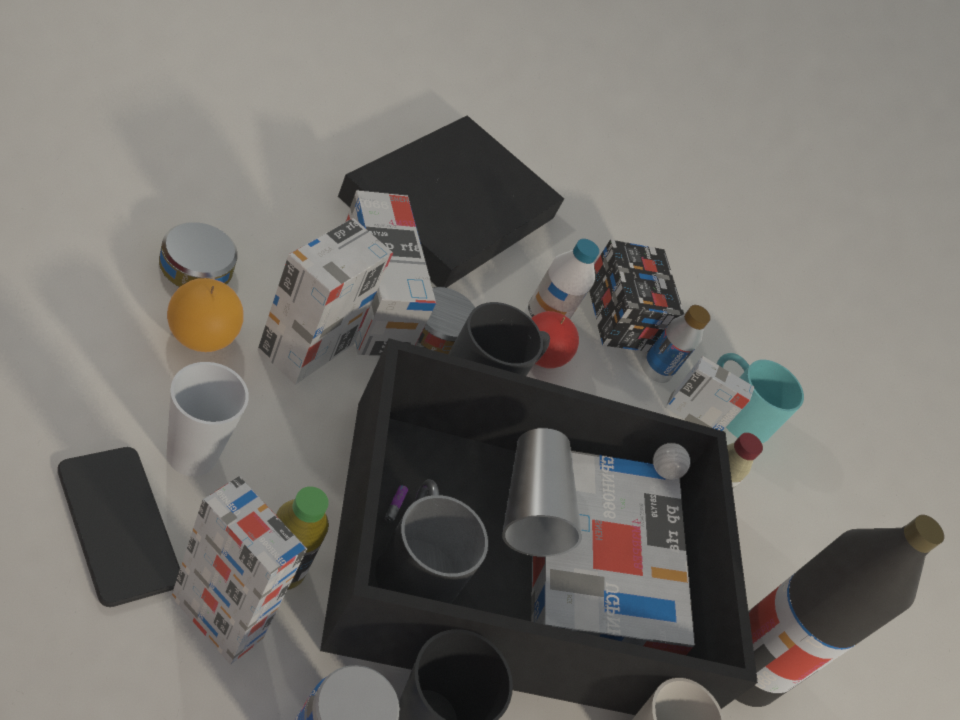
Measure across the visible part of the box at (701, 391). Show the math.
Real span ≈ 8.0 cm
Endpoints: (682, 380), (737, 413)
Span in pixels = sqrt((737 - 682)^2 + (413 - 380)^2) = 64 px
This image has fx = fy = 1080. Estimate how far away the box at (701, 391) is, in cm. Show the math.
Distance from the camera = focal length * real span / span in pixels = 1080 * 8.0 / 64 = 135.0 cm
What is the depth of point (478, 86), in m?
1.677
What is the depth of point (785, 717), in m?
1.158
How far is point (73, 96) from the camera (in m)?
1.352
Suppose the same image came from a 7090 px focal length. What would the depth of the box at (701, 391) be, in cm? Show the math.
Distance from the camera = focal length * real span / span in pixels = 7090 * 8.0 / 64 = 886.2 cm
